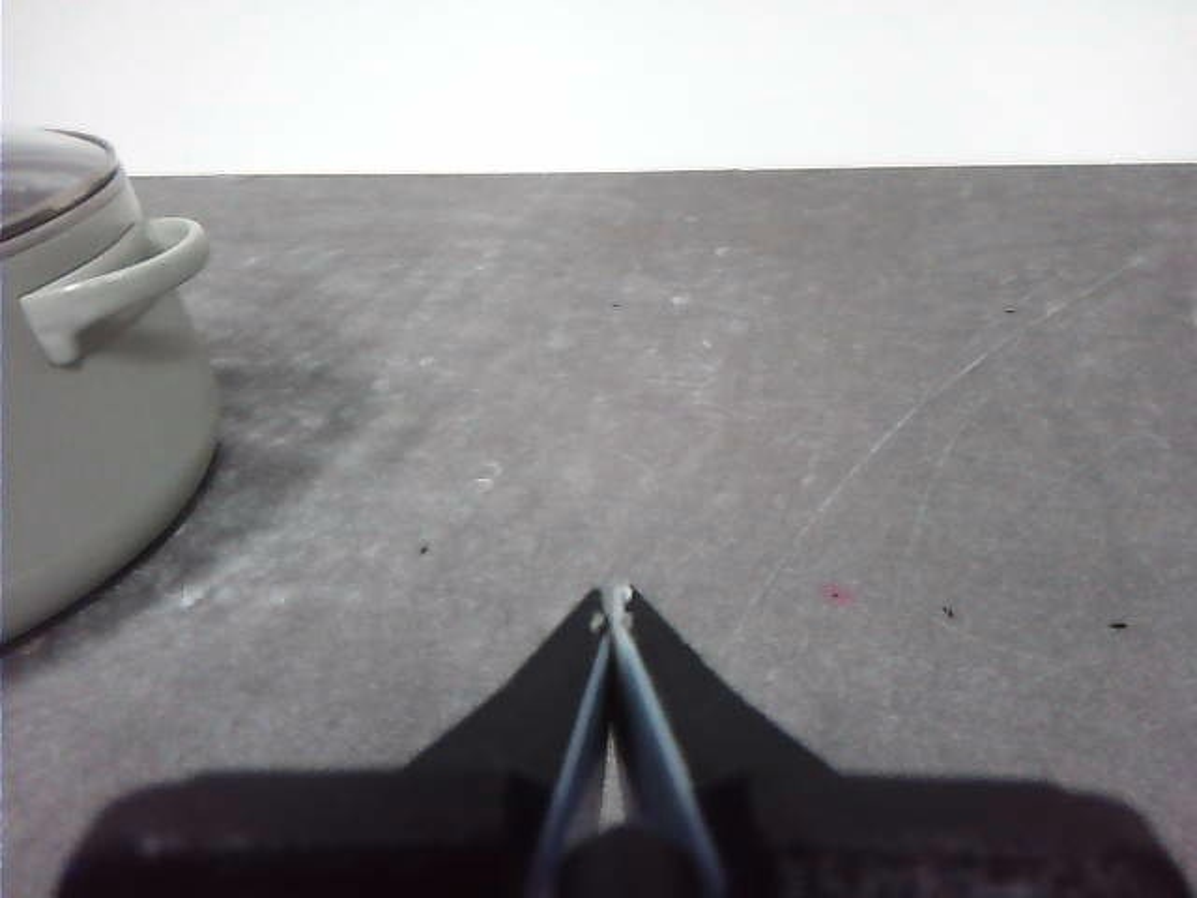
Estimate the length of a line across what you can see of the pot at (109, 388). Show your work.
True size: about 16.9 cm
Opposite edges: (109, 146), (109, 575)
Apparent size = 575 - 146 = 429 px
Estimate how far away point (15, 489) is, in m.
0.268
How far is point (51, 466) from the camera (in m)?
0.276
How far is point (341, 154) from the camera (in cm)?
80.6
